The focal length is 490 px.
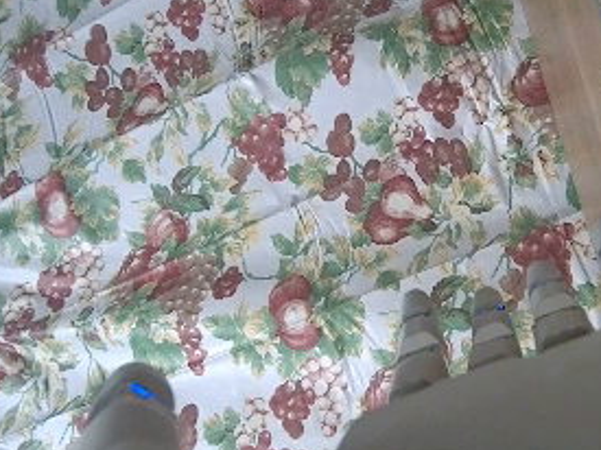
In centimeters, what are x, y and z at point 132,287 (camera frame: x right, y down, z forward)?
(-22.0, 8.1, 74.7)

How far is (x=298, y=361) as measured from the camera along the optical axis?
627 millimetres

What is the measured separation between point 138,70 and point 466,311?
2.002ft

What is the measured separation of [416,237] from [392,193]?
0.211 feet

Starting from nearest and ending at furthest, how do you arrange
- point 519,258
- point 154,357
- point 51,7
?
point 519,258
point 154,357
point 51,7

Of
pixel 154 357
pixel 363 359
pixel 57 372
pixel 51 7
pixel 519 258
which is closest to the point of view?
pixel 519 258

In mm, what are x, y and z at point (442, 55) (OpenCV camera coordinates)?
(191, -206, 624)

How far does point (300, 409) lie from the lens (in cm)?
62.4

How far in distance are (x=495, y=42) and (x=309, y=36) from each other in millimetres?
265

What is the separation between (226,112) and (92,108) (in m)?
0.241

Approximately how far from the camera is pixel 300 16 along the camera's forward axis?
752 mm

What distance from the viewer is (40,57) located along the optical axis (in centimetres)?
90.2

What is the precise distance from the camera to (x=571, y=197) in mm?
544

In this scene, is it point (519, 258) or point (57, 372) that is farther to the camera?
point (57, 372)

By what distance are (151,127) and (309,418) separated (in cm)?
44.3

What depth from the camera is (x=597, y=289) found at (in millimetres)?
500

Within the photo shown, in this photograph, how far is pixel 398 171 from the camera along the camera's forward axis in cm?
63.6

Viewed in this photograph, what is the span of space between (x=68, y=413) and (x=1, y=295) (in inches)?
8.34

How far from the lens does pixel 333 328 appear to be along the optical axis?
59.9cm

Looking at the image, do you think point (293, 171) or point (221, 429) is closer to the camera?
point (221, 429)

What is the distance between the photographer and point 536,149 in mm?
567

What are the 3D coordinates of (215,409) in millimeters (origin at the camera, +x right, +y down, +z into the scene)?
(-102, 222, 669)

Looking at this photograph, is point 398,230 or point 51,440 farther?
point 51,440
